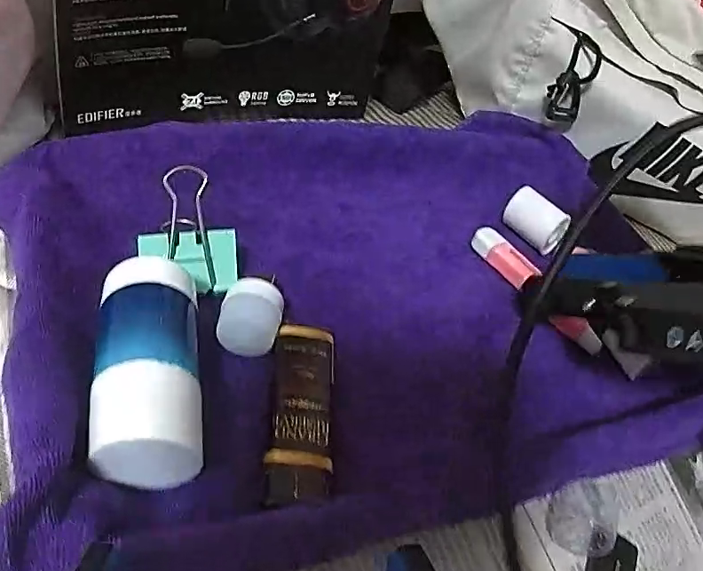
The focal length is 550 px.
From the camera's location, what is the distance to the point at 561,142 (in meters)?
0.353

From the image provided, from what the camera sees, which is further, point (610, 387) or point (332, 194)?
point (332, 194)

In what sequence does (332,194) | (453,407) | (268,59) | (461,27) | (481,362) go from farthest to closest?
(461,27) → (268,59) → (332,194) → (481,362) → (453,407)

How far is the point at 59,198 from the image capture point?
0.699 ft

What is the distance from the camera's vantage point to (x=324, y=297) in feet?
0.784

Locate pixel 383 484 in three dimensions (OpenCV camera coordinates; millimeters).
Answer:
(12, 68, 180)

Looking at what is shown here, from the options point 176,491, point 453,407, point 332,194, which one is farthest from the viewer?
point 332,194

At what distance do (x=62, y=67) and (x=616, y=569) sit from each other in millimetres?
363

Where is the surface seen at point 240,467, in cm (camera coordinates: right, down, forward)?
(-3.6, 6.0, 17.1)

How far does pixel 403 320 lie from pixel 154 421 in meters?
0.129

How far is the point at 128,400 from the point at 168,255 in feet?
0.277

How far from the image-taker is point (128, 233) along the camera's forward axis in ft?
0.772

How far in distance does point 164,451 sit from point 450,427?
0.371 feet

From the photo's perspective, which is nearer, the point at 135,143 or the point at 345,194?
the point at 135,143

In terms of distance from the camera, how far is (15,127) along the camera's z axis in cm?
26.3

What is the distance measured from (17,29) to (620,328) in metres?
0.305

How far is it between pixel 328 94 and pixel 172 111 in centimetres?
10.7

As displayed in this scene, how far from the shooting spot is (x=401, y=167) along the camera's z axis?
31.5cm

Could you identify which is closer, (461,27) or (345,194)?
(345,194)

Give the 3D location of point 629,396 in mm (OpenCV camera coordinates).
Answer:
(145, 48, 251)

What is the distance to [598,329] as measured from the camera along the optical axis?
0.881ft

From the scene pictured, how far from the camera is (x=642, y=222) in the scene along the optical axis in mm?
406

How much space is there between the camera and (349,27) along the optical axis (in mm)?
334
